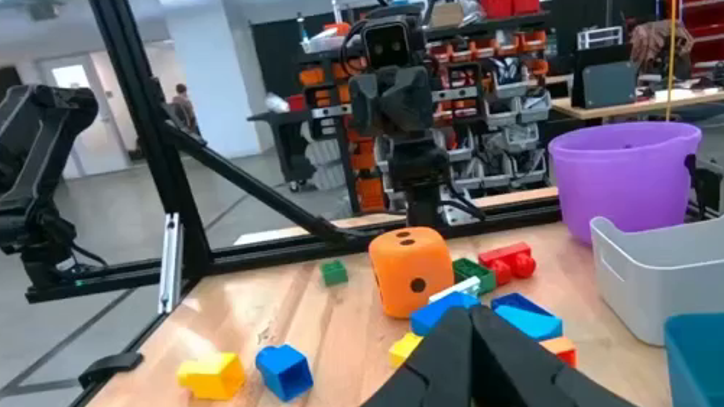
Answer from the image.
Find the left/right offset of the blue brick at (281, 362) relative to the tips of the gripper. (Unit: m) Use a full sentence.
The TCP must translate sideways to align with the blue brick at (281, 362), by 0.136 meters to the left.

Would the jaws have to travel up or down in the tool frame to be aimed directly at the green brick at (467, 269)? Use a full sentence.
In the gripper's own frame, pointing straight at the green brick at (467, 269) requires the gripper to move down.

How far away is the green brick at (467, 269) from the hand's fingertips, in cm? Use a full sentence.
The distance from the fingertips to the green brick at (467, 269) is 44.6 centimeters.

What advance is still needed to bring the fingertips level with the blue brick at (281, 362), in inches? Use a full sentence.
The remaining forward travel before the fingers are even with the blue brick at (281, 362) is 10.2 inches.

